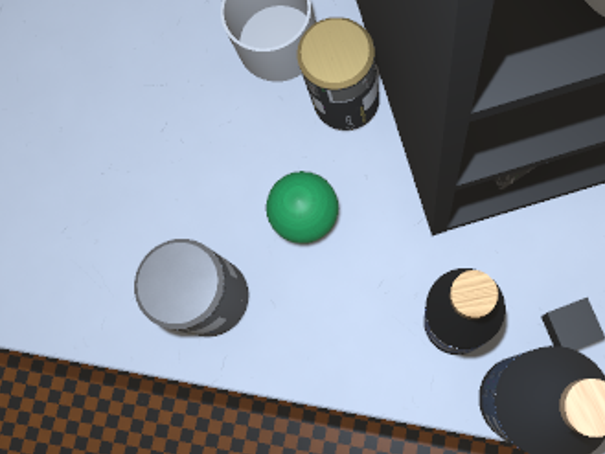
> From where the camera stands, is the can located at (341, 72) or the bottle located at (469, 304) closer?
bottle
> Give me the range from the camera to the mug located at (265, 21). Answer in centimeters.
81.6
> Looking at this photo, what's the depth of pixel (6, 256) (centimeters)?
80.7
> What depth would a depth sensor at the camera report for pixel (269, 32) (centimeters)?
81.3
